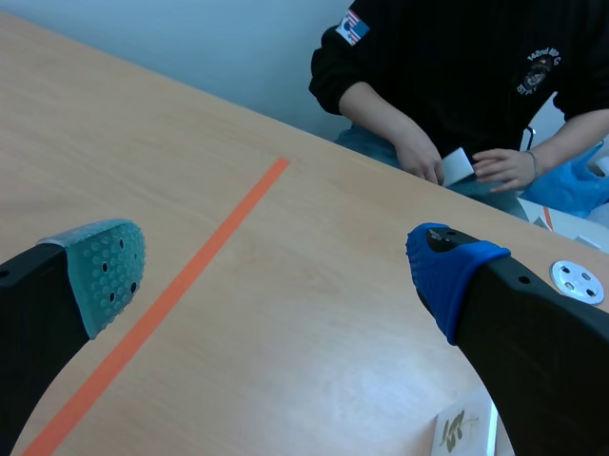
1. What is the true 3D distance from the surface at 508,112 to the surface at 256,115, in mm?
Roughly 546 millimeters in a straight line.
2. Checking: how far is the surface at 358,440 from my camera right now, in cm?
I'd estimate 34.0 centimeters.
